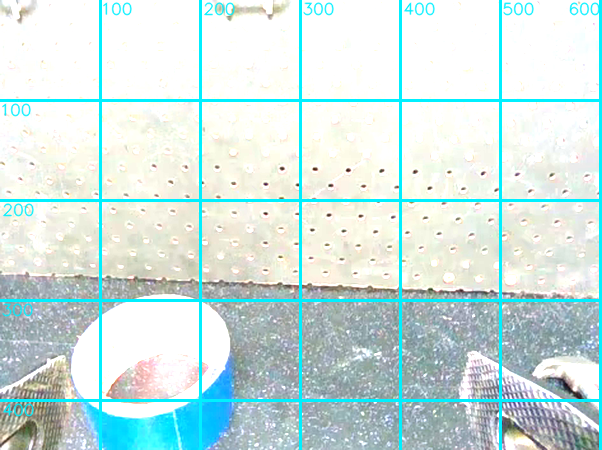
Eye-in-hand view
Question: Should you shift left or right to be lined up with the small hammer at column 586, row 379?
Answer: right

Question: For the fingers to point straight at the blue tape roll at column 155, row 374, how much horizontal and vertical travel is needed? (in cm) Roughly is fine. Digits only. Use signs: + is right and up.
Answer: [-8, -15]

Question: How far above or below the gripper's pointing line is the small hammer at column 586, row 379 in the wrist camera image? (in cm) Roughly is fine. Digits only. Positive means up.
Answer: -13

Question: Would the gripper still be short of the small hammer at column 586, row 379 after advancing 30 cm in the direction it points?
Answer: No.

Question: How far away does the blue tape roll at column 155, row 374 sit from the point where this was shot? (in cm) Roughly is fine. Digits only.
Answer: 28

